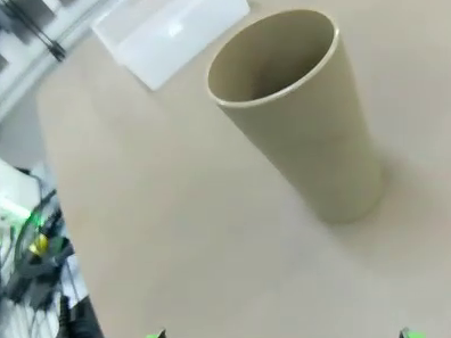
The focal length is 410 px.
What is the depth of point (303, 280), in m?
0.334
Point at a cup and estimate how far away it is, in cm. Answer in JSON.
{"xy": [297, 110], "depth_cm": 21.9}
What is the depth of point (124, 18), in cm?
70.1
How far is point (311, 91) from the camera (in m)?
0.211
